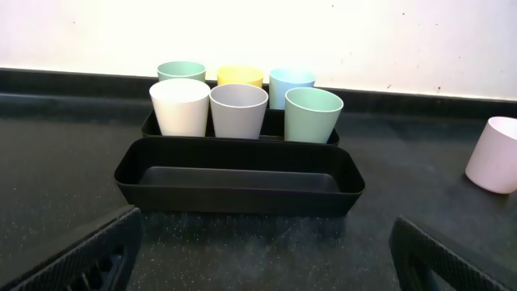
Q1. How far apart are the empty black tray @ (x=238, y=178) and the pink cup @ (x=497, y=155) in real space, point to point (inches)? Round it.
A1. Roughly 13 in in a straight line.

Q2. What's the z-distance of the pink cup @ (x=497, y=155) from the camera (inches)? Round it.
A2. Looks like 13 in.

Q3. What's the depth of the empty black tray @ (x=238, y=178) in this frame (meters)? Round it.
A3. It's about 0.34 m away.

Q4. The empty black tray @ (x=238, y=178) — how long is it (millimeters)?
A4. 265 mm.

